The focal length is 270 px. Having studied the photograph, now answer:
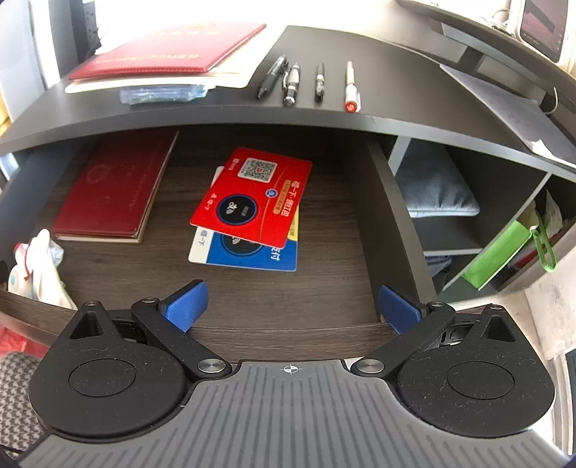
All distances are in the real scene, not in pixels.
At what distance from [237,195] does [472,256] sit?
0.561 meters

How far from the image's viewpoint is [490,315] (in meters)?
0.076

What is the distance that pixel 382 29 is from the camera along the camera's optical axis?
20.04 inches

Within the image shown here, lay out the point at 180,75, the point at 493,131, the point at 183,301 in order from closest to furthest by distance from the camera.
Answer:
the point at 183,301
the point at 180,75
the point at 493,131

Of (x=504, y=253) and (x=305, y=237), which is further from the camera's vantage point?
(x=504, y=253)

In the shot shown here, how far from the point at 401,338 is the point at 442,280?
70.2cm

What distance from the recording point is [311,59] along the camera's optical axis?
31.0 centimetres

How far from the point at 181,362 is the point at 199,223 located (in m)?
0.261

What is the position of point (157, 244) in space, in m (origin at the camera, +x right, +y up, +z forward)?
(-0.159, -0.015, 0.281)

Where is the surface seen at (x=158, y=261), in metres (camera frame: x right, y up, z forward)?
(-0.152, -0.034, 0.268)

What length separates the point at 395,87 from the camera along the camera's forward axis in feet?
0.927

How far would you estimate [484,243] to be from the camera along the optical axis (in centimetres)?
51.1

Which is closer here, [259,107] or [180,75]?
[180,75]

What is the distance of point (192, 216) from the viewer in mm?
307

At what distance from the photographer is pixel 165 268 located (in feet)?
0.870

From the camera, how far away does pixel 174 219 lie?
303 mm

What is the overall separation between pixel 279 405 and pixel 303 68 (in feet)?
1.076

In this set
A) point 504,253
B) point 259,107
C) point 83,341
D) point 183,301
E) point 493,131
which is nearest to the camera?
point 83,341

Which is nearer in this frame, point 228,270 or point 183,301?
point 183,301

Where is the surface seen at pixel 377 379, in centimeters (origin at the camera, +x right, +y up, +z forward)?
(1.9, -3.4, 5.3)

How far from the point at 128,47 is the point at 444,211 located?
0.586 m

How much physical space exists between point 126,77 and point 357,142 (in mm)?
263

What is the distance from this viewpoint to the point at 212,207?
1.041 ft
